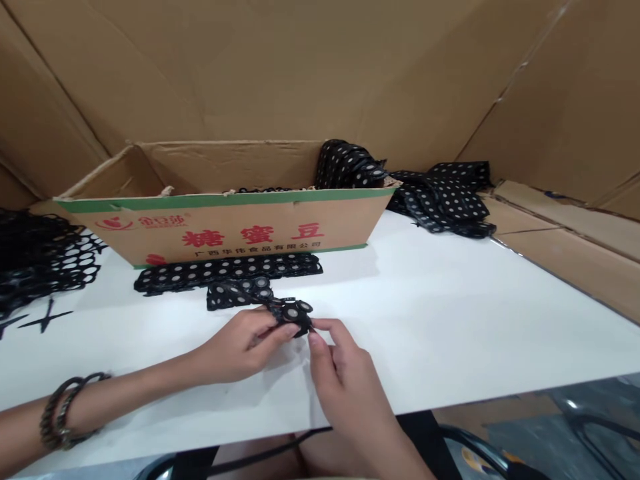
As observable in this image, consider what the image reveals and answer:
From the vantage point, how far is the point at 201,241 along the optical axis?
0.283 m

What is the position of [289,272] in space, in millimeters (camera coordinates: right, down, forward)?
(-51, 68, 333)

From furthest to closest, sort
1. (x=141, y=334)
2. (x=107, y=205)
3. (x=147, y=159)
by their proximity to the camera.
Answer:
(x=147, y=159) > (x=141, y=334) > (x=107, y=205)

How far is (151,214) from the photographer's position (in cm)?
22.7

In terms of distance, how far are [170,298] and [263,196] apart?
23.2 cm

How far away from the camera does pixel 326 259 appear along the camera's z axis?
37.3 centimetres

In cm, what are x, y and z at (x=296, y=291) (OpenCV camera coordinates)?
(-3.7, 10.0, 31.0)

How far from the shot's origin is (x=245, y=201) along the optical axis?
9.60 inches

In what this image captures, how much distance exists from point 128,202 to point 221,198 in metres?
0.102

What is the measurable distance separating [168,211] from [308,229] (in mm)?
188

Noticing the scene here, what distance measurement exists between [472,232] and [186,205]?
0.515 metres

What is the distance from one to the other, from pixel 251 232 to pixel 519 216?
61.4cm

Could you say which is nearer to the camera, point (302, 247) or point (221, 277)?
point (221, 277)

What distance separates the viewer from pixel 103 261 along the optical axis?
0.311 m

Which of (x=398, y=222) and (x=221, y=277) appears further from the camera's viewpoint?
(x=398, y=222)

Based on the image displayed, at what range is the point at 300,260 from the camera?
349mm

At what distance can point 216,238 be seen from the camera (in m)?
0.284

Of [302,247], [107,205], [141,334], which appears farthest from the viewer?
[302,247]

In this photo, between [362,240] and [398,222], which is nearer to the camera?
[362,240]

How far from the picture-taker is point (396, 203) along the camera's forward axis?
1.758 feet

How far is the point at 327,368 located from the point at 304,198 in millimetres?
230

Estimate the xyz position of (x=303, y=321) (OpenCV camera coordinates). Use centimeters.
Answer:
(-1.7, 10.9, 21.3)

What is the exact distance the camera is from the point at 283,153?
46.2 centimetres
